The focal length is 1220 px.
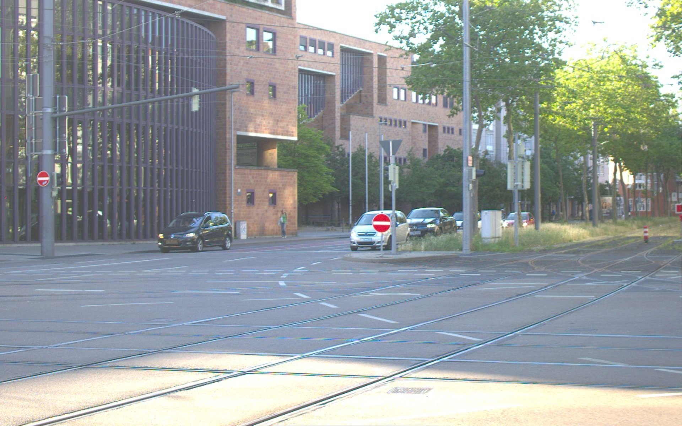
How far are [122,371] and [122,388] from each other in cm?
132

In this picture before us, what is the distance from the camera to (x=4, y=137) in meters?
53.8

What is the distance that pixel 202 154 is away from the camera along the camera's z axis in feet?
213

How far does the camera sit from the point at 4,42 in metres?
53.8

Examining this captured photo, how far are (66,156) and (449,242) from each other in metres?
15.5

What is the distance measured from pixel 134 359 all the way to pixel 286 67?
63.7 metres

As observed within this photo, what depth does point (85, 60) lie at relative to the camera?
5665cm

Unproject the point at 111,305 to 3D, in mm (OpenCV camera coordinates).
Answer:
(-3981, 1679, 21329)

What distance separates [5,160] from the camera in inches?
2112

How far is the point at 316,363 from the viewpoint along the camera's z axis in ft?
42.6

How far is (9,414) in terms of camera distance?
976 cm

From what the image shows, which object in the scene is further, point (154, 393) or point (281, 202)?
point (281, 202)

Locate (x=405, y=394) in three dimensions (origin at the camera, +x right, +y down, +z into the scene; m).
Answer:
(0.59, 1.62, 10.66)

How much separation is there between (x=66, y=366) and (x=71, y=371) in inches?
9.5

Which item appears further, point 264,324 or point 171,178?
point 171,178

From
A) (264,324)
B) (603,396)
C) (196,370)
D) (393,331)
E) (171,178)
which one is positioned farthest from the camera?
(171,178)

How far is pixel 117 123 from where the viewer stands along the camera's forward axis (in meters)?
58.0

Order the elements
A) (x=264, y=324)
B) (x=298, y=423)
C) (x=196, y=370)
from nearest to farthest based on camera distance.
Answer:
1. (x=298, y=423)
2. (x=196, y=370)
3. (x=264, y=324)

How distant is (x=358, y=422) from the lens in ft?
30.3

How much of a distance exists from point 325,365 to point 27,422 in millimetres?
4096

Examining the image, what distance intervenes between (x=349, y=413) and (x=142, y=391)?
91.4 inches

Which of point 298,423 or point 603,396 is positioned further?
point 603,396

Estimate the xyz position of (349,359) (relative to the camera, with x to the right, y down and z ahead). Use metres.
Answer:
(0.12, 1.63, 13.29)
